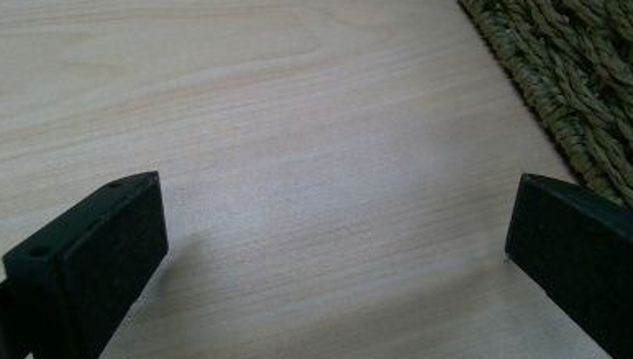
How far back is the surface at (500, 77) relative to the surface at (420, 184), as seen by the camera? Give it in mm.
23
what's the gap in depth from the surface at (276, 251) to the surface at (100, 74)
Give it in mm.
25
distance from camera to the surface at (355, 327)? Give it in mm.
94
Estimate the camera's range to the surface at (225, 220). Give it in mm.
105
